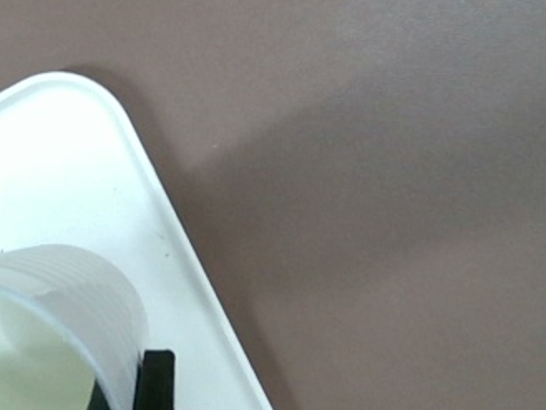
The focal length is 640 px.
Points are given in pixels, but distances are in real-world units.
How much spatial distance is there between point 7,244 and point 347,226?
0.15 meters

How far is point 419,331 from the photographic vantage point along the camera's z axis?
0.29 metres

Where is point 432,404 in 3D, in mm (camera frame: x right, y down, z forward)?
(66, 83, 291)

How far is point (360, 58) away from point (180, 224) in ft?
0.33

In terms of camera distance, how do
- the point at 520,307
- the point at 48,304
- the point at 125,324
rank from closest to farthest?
the point at 48,304, the point at 125,324, the point at 520,307

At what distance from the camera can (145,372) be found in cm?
14.7

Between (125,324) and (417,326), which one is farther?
(417,326)

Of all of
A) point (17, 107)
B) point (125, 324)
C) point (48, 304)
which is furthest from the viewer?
point (17, 107)

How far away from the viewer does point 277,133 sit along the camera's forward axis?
0.27m

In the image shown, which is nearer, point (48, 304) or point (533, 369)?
point (48, 304)

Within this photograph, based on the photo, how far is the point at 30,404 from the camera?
0.654ft

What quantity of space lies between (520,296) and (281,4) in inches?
6.13

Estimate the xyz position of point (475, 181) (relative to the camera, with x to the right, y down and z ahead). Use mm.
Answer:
(82, -10, 277)

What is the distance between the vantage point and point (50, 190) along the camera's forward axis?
269 millimetres

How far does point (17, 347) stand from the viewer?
0.20 m

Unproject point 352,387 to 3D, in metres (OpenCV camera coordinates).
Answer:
(0.033, 0.077, 0.289)

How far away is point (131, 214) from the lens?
271 millimetres

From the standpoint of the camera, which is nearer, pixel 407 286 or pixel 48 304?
pixel 48 304

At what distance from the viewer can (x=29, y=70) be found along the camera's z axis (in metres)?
0.27

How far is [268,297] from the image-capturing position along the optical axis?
28.3 centimetres

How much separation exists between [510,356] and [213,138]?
15.3 cm

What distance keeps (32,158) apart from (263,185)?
10.0 cm
